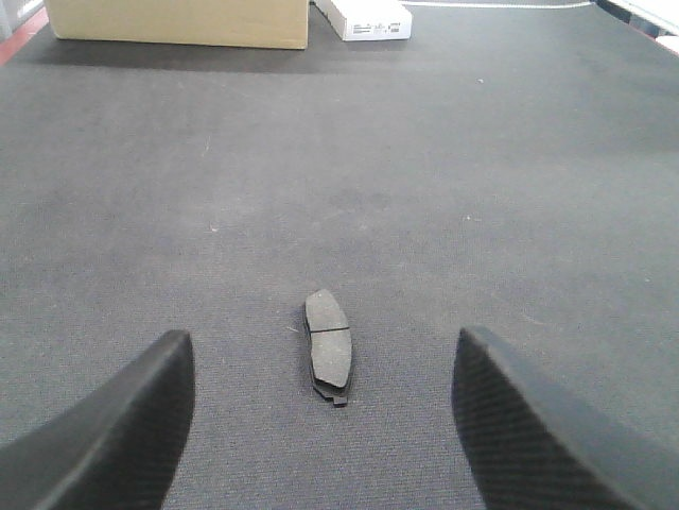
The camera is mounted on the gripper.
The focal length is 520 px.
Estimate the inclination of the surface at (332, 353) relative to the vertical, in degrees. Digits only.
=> 88
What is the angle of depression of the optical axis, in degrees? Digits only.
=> 40
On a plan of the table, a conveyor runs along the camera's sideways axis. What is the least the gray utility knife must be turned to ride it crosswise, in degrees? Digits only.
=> 10
